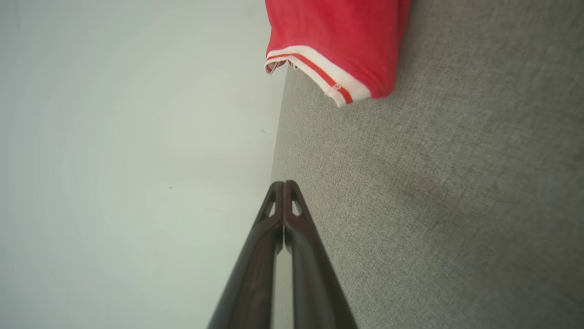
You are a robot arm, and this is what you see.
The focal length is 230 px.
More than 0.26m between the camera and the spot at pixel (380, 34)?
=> No.
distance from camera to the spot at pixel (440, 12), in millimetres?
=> Somewhere near 144mm.
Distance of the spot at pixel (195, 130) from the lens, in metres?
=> Approximately 0.532m.
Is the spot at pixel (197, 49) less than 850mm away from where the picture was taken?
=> Yes.
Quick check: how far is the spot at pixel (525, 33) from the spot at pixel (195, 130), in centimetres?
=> Best guess: 55.5cm.
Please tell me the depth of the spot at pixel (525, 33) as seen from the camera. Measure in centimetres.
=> 9.7cm.
